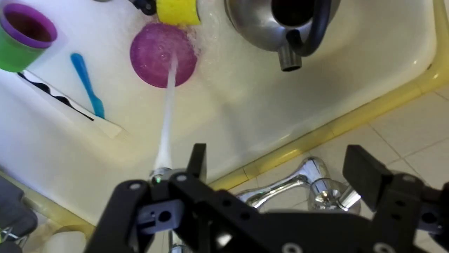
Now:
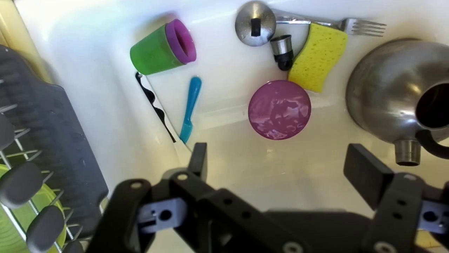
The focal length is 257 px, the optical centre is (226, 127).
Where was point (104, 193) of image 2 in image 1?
[20, 194]
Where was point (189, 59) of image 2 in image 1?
[45, 41]
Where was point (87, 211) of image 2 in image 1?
[20, 212]
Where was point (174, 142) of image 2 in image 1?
[93, 120]
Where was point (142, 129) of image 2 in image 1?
[56, 120]
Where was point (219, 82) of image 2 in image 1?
[99, 50]
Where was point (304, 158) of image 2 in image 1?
[220, 92]
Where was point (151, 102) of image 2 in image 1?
[49, 93]
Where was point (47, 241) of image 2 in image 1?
out of view
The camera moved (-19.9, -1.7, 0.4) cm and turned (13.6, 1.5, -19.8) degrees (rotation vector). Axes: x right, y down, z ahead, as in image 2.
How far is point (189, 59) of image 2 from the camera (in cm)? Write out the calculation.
Match in image 1: (45, 41)
Lens distortion: small
Corrected for the turn = (45, 41) rotated by (-13.6, -1.5, 19.8) degrees = (77, 50)
Parallax in x = 77 - 189 = -112 px
Pixels from centre = 77 - 226 = -149 px
Depth = (focal length * move right - pixels from centre * move ahead) / parallax = (257 * (-19.9) - (-149) * 0.4) / (-112) = (-5114.3 - (-59.6)) / (-112) = -5054.7 / (-112) = 45.1 cm
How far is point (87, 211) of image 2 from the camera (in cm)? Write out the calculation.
Match in image 1: (20, 212)
Lens distortion: small
Corrected for the turn = (20, 212) rotated by (-13.6, -1.5, 19.8) degrees = (-38, 200)
Parallax in x = -38 - 87 = -125 px
Pixels from centre = -38 - 226 = -264 px
Depth = (focal length * move right - pixels from centre * move ahead) / parallax = (257 * (-19.9) - (-264) * 0.4) / (-125) = (-5114.3 - (-105.6)) / (-125) = -5008.7 / (-125) = 40.1 cm
